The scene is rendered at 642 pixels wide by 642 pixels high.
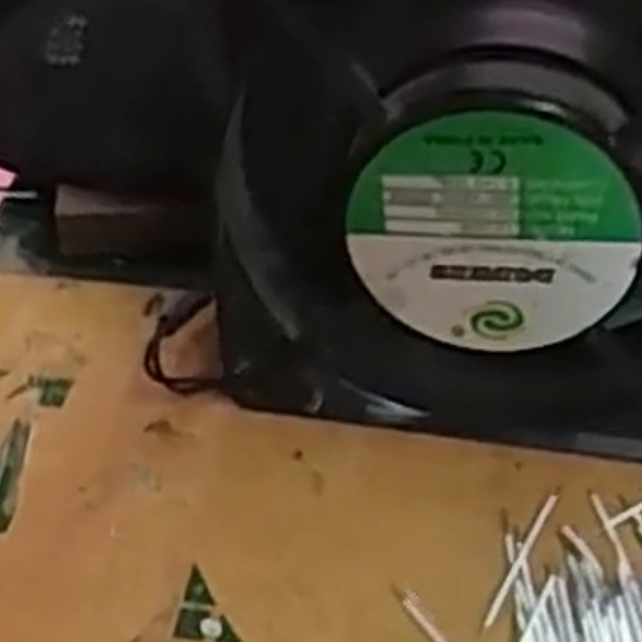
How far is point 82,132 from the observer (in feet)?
1.246

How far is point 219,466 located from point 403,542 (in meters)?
0.050

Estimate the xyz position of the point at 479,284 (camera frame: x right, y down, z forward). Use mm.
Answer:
(34, -7, 278)

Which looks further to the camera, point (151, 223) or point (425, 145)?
point (151, 223)

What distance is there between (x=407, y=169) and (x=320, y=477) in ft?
0.269

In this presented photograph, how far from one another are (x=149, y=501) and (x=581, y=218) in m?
0.118

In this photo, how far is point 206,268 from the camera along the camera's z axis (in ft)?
1.163

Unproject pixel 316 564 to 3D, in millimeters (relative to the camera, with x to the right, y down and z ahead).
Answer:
(-1, 54, 284)

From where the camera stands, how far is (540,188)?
0.259 metres

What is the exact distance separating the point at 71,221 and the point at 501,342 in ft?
0.432

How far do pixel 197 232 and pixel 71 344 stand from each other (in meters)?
0.045

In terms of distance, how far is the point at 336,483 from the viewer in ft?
0.996

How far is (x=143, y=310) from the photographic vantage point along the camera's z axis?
350 millimetres

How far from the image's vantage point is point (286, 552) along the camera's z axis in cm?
28.7

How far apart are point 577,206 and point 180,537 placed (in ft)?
0.374

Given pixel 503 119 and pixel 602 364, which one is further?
pixel 602 364

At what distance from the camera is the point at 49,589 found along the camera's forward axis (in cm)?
28.0

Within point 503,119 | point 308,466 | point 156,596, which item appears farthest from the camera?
point 308,466

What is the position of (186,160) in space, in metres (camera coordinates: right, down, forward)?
(-0.036, -0.042, 0.346)

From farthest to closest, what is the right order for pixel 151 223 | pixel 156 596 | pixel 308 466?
pixel 151 223 > pixel 308 466 > pixel 156 596

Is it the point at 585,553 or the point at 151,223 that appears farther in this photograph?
the point at 151,223

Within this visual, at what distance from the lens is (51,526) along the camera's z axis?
0.969ft

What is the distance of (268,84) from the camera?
0.274m
